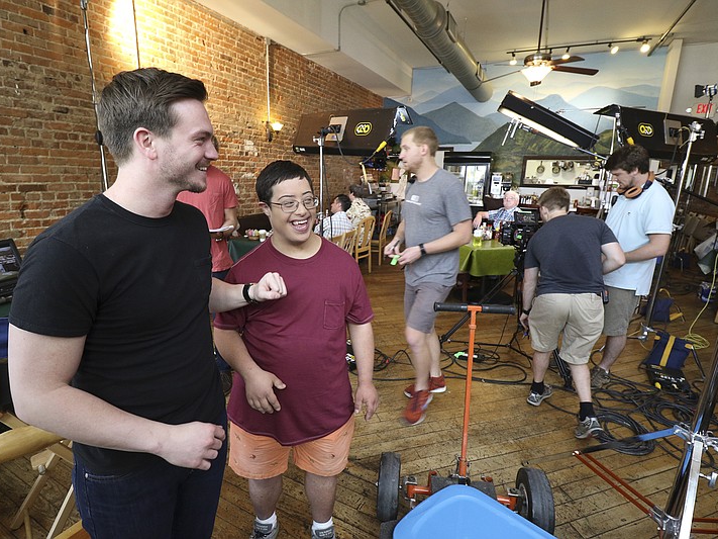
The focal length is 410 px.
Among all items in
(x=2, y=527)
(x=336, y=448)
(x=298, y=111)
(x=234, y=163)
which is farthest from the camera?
(x=298, y=111)

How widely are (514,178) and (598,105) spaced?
2230mm

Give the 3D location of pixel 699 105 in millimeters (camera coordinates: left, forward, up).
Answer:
(-6198, 7623, 2987)

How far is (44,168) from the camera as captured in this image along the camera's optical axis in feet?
11.8

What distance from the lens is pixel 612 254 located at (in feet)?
7.89

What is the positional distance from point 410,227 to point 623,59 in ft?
30.3

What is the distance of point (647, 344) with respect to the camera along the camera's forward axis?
12.8 feet

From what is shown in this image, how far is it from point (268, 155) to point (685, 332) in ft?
19.2

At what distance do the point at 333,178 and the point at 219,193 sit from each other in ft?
19.4

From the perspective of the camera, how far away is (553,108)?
9501 millimetres

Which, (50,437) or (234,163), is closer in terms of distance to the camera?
(50,437)

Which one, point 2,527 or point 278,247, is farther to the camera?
point 2,527

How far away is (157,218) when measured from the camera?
882 millimetres

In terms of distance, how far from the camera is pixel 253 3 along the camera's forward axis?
15.6 ft

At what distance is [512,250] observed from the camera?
14.4ft

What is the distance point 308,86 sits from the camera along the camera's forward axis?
7.27 m

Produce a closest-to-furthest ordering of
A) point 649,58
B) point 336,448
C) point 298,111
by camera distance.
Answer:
point 336,448 < point 298,111 < point 649,58

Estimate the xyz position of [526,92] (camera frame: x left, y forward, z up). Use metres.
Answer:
(-3.94, 9.71, 4.17)

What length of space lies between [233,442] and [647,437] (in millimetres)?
1651

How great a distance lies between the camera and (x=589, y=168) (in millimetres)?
9321

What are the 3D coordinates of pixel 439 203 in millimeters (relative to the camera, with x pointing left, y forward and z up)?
(-467, 2382, 382)

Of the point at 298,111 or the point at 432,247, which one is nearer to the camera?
the point at 432,247

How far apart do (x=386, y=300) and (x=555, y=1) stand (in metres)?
5.32
